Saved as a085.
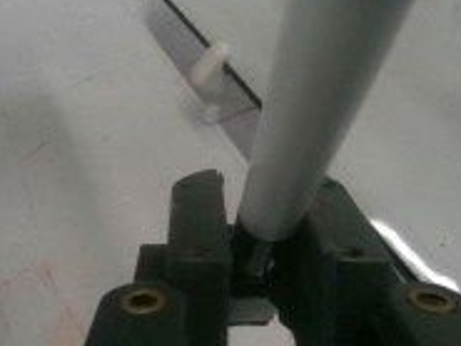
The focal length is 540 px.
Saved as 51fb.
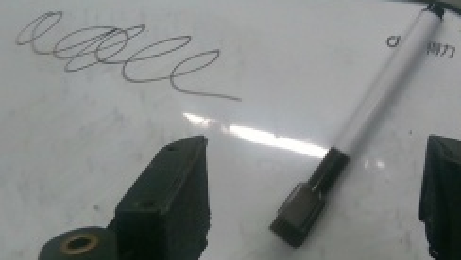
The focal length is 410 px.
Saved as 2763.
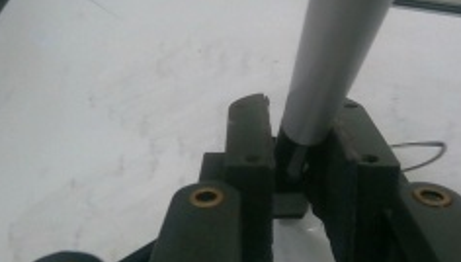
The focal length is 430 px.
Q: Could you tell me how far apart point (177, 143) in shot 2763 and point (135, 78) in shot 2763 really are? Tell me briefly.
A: Just about 4 cm.
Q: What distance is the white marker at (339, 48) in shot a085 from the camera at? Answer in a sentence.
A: The white marker at (339, 48) in shot a085 sits about 6 cm away.
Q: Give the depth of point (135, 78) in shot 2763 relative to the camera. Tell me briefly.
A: Roughly 18 cm.
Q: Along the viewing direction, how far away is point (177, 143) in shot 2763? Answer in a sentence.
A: I'd estimate 15 cm.
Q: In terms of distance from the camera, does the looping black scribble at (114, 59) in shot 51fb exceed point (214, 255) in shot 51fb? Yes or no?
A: Yes.
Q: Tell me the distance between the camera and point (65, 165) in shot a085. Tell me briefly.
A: 26 cm.
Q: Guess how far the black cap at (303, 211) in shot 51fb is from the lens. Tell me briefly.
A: Depth: 18 cm.
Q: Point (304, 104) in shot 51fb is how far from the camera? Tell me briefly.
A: Approximately 19 cm.
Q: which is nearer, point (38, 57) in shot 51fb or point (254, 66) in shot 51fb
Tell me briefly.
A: Closer: point (254, 66) in shot 51fb
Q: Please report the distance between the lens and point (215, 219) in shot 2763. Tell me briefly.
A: Maybe 7 cm.
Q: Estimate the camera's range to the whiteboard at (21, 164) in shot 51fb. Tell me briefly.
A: 25 cm, roughly.
